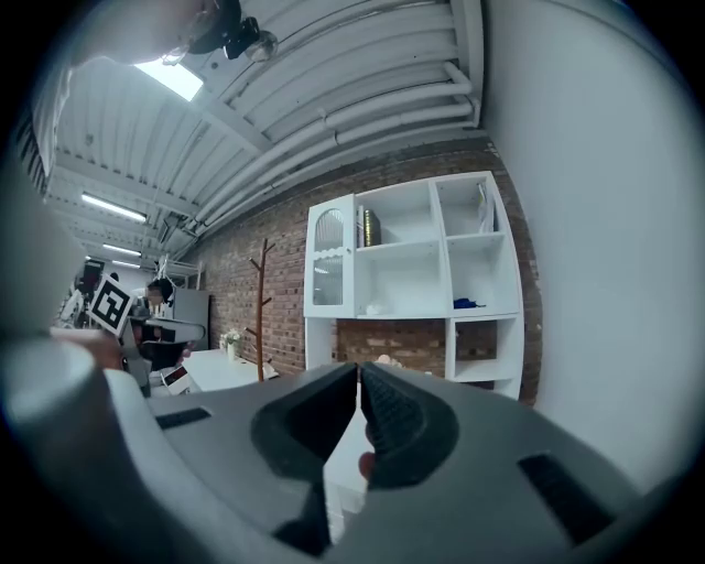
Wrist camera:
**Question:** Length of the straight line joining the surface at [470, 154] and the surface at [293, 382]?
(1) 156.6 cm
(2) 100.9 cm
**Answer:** (1)

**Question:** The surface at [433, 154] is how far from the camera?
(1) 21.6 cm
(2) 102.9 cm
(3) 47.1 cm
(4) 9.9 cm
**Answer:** (2)

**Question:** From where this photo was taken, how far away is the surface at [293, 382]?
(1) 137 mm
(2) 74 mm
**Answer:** (2)

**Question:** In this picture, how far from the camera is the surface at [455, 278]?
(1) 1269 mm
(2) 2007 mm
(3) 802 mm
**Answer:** (3)

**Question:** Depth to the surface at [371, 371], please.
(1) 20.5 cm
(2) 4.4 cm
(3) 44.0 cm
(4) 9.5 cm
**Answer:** (4)

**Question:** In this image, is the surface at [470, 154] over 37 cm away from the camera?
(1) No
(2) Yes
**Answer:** (2)

